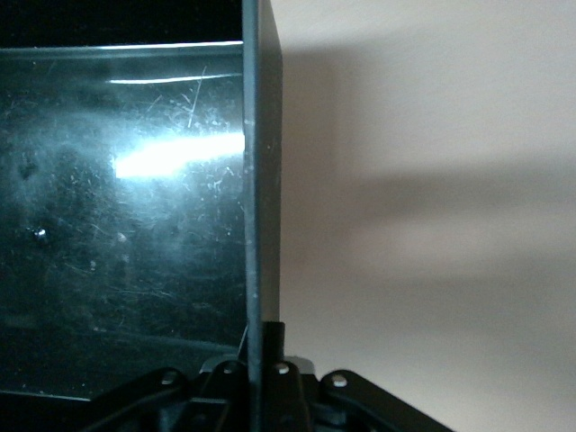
Q1. How far does pixel (468, 258) lie from the point of view of this shot? Roughly is fine. Tell me briefly.
A1. Close to 22 cm.

Q2. does the camera sit more than 14 cm from pixel (372, 60)
A2. yes

Q3. What distance is pixel (430, 306) from the camera at? Roughly is fine. Tell me briefly.
A3. It's about 23 cm away.

